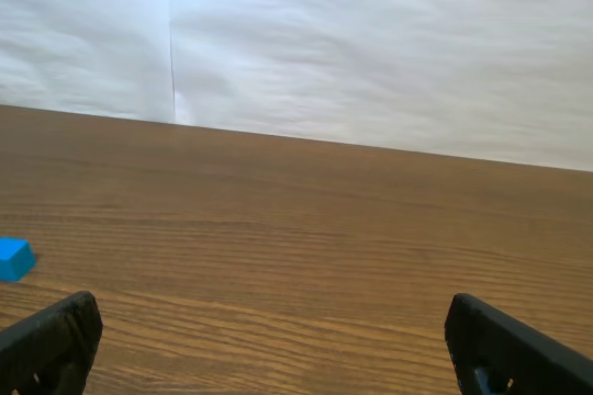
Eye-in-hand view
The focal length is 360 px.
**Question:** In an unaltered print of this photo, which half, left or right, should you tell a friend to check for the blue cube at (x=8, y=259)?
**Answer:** Left

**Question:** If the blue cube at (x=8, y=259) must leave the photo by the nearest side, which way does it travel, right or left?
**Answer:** Left

